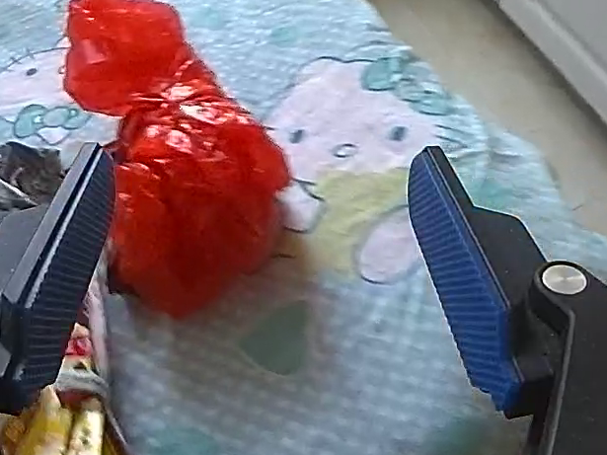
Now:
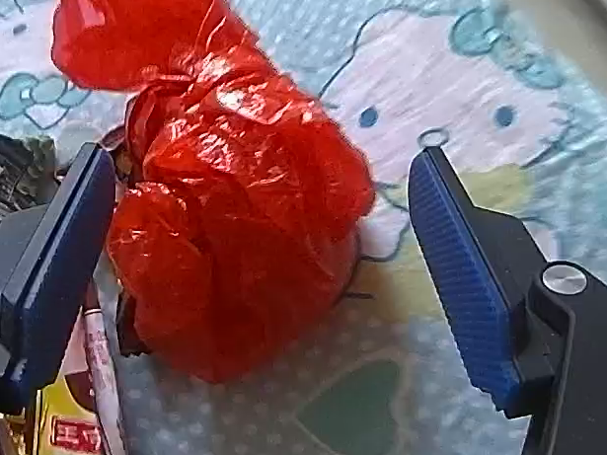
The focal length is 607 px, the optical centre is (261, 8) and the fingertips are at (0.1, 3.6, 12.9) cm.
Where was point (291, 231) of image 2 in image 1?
[231, 197]
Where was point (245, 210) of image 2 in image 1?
[199, 180]
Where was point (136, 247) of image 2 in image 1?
[123, 205]
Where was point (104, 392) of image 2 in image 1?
[94, 315]
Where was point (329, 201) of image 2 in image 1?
[256, 176]
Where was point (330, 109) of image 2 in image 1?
[267, 126]
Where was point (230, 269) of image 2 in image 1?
[187, 225]
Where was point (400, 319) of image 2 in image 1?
[312, 272]
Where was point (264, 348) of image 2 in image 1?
[212, 290]
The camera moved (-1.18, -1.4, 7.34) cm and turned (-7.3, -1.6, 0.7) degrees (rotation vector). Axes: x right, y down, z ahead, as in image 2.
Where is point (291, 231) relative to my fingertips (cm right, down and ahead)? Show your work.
Same point in image 1: (231, 197)
Lens distortion: small
Without the rotation = (231, 197) rotated by (7.3, 1.6, -0.7) degrees = (250, 115)
Disparity in y = 115 − 231 = -116 px
Pixels from centre = 115 − 8 = 107 px
Depth = (focal length × move down − pixels from centre × move ahead) ÷ disparity = (607 × (-1.4) − 107 × 7.34) ÷ (-116) = (-849.8 − 785.38) ÷ (-116) = -1635.18 ÷ (-116) = 14.1 cm
Right of the camera ≈ 0.7 cm
Down from the camera ≈ 5.4 cm
From the fingertips = (right, down, depth) − fingertips = (0.7, 5.4, 14.1) − (0.1, 3.6, 12.9) = (0.6, 1.8, 1.2) cm
Is that point where the fingertips would close? no
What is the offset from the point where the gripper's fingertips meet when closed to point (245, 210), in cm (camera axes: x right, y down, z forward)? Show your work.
Same point in image 1: (199, 180)
Lens distortion: small
Without the rotation = (199, 180) rotated by (7.3, 1.6, -0.7) degrees = (219, 99)
Disparity in y = 99 − 210 = -111 px
Pixels from centre = 99 − 8 = 91 px
Depth = (focal length × move down − pixels from centre × move ahead) ÷ disparity = (607 × (-1.4) − 91 × 7.34) ÷ (-111) = (-849.8 − 667.94) ÷ (-111) = -1517.74 ÷ (-111) = 13.7 cm
Right of the camera ≈ -0.4 cm
Down from the camera ≈ 4.8 cm
From the fingertips = (right, down, depth) − fingertips = (-0.4, 4.8, 13.7) − (0.1, 3.6, 12.9) = (-0.5, 1.2, 0.8) cm
Is that point where the fingertips would close? maybe
